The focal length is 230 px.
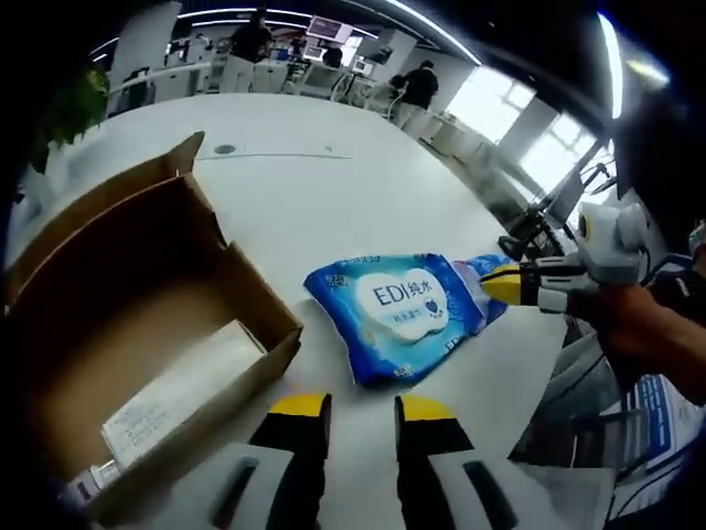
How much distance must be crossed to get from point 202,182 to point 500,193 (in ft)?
7.270

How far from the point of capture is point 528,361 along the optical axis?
302 millimetres

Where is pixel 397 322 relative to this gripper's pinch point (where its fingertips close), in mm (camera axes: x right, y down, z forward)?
(31, -20, 72)

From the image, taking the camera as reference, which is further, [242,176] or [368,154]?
[368,154]

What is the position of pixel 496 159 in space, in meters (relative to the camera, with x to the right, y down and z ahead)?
(2.375, -2.284, 3.189)

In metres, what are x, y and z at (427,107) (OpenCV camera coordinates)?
(0.867, -2.455, 2.385)

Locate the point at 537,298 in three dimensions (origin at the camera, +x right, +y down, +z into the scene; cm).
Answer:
(17.6, 1.1, 18.8)

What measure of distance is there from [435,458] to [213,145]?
1.627 ft

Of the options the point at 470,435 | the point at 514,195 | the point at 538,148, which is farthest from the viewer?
the point at 538,148

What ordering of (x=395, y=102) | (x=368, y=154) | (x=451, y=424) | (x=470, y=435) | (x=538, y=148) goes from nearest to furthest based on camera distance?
1. (x=451, y=424)
2. (x=470, y=435)
3. (x=368, y=154)
4. (x=395, y=102)
5. (x=538, y=148)

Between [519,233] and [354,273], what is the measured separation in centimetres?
89.7

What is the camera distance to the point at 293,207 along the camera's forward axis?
0.280 m

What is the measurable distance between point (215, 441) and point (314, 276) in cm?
15.6

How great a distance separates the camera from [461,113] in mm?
3293

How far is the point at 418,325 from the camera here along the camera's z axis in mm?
205

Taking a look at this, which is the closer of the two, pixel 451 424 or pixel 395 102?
pixel 451 424

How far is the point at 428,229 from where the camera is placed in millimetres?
379

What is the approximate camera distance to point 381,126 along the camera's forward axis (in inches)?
28.46

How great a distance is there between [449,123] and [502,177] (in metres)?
2.565

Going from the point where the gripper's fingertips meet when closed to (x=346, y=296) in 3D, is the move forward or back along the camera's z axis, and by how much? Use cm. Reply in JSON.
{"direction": "forward", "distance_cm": 6.6}

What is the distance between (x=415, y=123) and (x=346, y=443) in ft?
12.288

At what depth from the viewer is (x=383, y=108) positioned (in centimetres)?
228.6

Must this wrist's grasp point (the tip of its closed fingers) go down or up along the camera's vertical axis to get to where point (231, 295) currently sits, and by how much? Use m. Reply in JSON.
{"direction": "up", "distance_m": 0.045}

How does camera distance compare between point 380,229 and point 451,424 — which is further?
point 380,229

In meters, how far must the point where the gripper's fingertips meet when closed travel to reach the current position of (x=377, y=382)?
0.080

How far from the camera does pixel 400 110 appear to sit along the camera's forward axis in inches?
96.25

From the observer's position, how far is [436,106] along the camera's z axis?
3.357m
